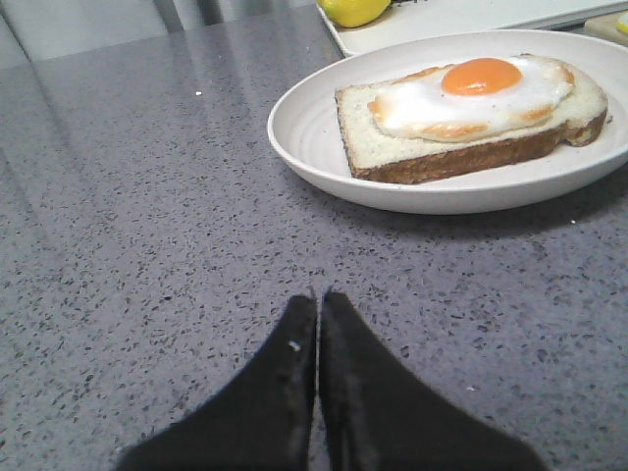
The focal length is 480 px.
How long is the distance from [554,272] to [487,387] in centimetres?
5.7

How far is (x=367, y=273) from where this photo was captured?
19.4cm

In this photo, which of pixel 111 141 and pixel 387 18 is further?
pixel 387 18

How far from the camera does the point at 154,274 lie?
0.721ft

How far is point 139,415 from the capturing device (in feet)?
0.524

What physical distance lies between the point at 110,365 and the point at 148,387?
0.071 ft

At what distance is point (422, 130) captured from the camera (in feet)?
0.787

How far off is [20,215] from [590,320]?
0.302 meters

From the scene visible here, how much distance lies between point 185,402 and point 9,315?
0.110 meters

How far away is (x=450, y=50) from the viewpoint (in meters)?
0.336

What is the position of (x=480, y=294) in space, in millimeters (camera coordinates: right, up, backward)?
(60, -29, -174)

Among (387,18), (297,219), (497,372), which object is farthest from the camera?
(387,18)

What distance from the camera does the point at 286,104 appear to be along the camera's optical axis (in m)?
0.295

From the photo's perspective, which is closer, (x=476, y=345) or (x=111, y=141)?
(x=476, y=345)

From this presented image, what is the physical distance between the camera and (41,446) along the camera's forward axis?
0.157 m

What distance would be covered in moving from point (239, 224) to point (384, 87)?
0.125 metres

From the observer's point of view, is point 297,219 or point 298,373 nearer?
point 298,373

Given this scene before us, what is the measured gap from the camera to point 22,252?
0.846 feet

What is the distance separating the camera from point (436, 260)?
19.3cm

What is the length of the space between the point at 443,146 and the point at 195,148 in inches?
6.76

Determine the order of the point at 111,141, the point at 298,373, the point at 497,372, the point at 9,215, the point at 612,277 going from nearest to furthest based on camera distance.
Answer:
the point at 298,373 → the point at 497,372 → the point at 612,277 → the point at 9,215 → the point at 111,141

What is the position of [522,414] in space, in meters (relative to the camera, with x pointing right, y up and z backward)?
(0.058, -0.056, -0.136)

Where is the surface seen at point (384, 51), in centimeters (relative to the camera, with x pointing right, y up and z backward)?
(4.9, 11.4, -34.1)
